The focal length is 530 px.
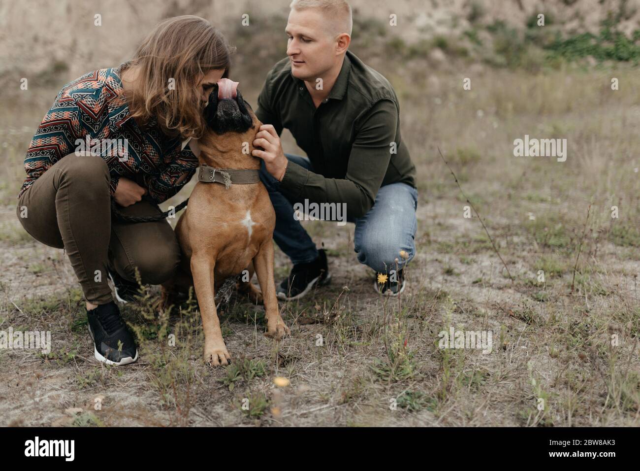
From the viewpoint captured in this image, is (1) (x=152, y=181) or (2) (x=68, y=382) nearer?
(2) (x=68, y=382)

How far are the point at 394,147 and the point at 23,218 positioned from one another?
2.34 m

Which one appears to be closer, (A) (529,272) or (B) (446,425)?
(B) (446,425)

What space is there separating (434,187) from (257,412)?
427 cm

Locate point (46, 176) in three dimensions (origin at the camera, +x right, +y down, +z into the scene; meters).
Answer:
(-1.45, -0.31, 2.78)

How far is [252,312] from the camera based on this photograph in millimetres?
3430

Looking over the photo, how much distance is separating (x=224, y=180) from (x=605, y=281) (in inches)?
104

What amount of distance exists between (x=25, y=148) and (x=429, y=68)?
832 centimetres

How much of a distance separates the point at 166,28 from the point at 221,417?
75.5 inches

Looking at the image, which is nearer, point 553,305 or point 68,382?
point 68,382

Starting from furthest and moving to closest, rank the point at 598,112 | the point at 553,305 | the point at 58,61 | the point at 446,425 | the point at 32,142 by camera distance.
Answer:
the point at 58,61 > the point at 598,112 > the point at 553,305 > the point at 32,142 > the point at 446,425

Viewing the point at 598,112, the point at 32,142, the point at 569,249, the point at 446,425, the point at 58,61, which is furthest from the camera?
the point at 58,61

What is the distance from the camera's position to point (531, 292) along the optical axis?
3625 mm

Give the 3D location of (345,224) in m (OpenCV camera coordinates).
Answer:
(0.25, -0.10, 5.09)

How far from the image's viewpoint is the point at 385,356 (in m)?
2.82

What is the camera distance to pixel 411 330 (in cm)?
310

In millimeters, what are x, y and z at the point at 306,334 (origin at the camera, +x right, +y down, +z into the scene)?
(-76, 580, 3076)

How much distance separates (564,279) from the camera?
3.76 meters

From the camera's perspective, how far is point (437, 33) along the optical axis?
1246 centimetres

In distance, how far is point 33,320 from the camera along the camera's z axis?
3.27m

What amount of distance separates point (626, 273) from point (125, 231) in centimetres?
340

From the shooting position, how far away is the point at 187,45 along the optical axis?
2.61 m

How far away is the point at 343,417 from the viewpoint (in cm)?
236
